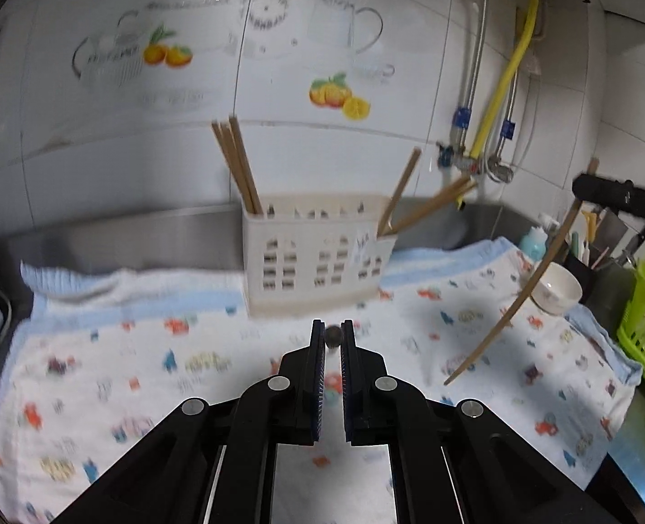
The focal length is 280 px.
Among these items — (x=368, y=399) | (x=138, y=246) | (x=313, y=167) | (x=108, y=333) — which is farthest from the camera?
(x=313, y=167)

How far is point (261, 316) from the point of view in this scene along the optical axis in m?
0.346

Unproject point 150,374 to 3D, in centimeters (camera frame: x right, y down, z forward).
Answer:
(-18.6, 12.1, 24.2)

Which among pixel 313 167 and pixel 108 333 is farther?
pixel 313 167

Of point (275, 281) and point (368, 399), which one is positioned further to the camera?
point (275, 281)

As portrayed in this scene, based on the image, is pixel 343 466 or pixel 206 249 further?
pixel 206 249

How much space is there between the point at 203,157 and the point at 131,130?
0.109 m

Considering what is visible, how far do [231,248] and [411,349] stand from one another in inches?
10.85

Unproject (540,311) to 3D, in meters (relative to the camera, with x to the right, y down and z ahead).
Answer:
(0.421, 0.099, 0.417)

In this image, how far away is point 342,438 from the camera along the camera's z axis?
223 mm

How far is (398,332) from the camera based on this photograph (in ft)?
1.155

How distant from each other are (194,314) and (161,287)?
62 mm

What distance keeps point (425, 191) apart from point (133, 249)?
509mm

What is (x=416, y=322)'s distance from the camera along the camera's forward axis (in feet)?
1.225

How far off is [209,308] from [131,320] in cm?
11.2

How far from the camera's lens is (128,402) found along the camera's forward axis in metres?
0.206

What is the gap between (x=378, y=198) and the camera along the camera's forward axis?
1.217ft

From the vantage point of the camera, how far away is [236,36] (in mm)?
248

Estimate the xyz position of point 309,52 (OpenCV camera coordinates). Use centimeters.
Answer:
(-2.0, -27.6, 29.4)

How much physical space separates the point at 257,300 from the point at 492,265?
0.487 m

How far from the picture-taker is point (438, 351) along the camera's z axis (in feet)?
1.073

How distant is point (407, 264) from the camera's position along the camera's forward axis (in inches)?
19.75

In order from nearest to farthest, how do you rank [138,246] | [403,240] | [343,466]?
[343,466] → [138,246] → [403,240]
